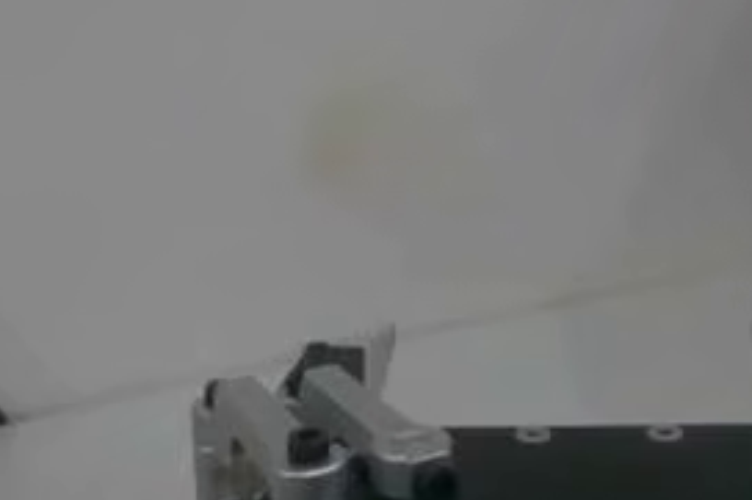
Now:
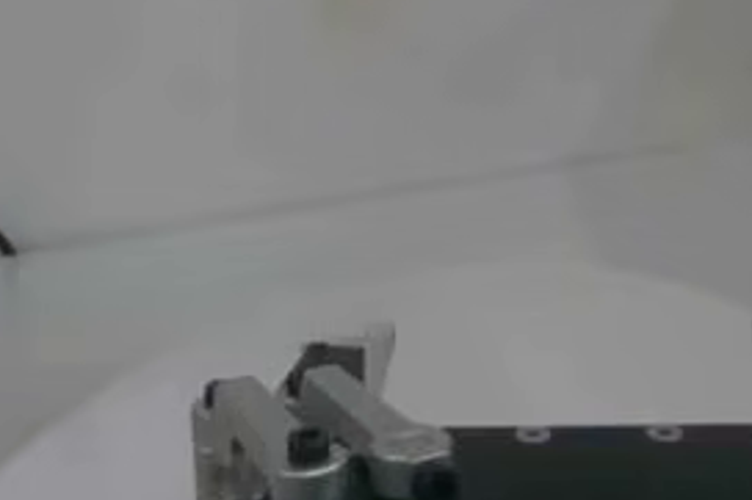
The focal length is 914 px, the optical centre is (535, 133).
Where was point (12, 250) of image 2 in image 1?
[5, 419]
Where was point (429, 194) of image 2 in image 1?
[424, 345]
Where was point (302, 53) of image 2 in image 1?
[292, 210]
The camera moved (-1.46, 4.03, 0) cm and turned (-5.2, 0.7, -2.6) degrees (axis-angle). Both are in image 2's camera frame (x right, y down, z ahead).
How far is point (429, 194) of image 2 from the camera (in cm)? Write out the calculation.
Same point in image 1: (424, 345)
Lens distortion: small
Without the rotation = (424, 345) rotated by (5.2, -0.7, 2.6) degrees = (407, 254)
Disparity in y = 254 − 194 = 60 px
Pixels from centre = 254 − 133 = 121 px
Depth = (focal length × move down − pixels from centre × move ahead) ÷ disparity = (914 × 4.03 − 121 × 0) ÷ 60 = (3683.42 − 0) ÷ 60 = 3683.42 ÷ 60 = 61.4 cm
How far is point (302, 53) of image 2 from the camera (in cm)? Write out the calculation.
Same point in image 1: (292, 210)
Lens distortion: small
Without the rotation = (292, 210) rotated by (5.2, -0.7, 2.6) degrees = (279, 116)
Disparity in y = 116 − 53 = 63 px
Pixels from centre = 116 − 133 = -17 px
Depth = (focal length × move down − pixels from centre × move ahead) ÷ disparity = (914 × 4.03 − (-17) × 0) ÷ 63 = (3683.42 − 0) ÷ 63 = 3683.42 ÷ 63 = 58.5 cm
